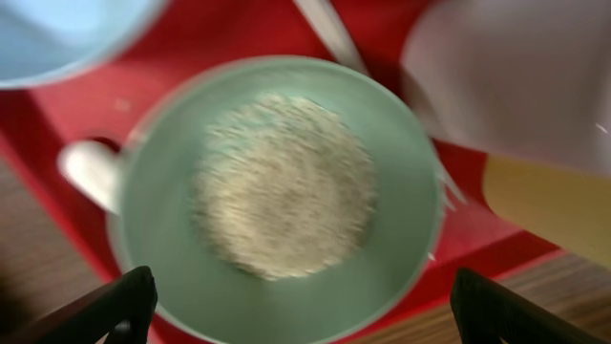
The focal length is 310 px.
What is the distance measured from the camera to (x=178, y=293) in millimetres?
124

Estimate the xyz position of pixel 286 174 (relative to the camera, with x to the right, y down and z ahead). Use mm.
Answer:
(-9, 1, 139)

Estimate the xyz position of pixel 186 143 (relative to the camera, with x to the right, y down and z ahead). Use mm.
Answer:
(-47, -12, 123)

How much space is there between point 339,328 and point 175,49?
13.6cm

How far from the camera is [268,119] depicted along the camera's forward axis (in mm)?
130

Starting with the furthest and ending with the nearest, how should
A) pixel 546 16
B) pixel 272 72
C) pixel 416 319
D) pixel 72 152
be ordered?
pixel 416 319 → pixel 72 152 → pixel 272 72 → pixel 546 16

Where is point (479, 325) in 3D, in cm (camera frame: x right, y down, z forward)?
(4.6, 4.1, 8.2)

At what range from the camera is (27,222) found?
0.479 feet

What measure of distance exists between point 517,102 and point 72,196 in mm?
171

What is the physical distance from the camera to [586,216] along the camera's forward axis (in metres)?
0.119

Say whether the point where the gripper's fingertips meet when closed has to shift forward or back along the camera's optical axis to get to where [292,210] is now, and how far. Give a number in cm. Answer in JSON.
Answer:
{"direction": "forward", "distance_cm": 5.0}

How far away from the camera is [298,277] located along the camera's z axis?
157 mm

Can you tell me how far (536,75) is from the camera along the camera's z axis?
0.079 meters

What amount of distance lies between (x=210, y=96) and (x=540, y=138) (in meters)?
0.104

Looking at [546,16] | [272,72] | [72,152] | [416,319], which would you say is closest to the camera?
[546,16]

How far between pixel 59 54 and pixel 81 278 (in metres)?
0.112

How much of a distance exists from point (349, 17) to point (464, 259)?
5.95 inches

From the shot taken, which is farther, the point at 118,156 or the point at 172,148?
the point at 118,156

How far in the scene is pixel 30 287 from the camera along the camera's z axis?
6.23 inches

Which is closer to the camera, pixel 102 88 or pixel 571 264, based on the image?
pixel 102 88

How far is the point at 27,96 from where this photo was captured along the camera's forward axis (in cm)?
12.4

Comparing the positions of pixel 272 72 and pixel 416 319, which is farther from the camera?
pixel 416 319

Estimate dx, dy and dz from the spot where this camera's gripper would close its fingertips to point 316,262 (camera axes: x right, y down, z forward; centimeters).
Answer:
(0.6, 1.1, 6.1)

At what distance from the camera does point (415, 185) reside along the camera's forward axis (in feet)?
0.409

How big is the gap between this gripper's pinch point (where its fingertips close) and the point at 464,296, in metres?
0.047

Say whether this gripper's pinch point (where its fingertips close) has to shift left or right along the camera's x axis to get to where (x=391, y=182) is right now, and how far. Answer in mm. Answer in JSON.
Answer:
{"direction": "right", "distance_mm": 38}

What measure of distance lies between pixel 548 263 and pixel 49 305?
0.303 metres
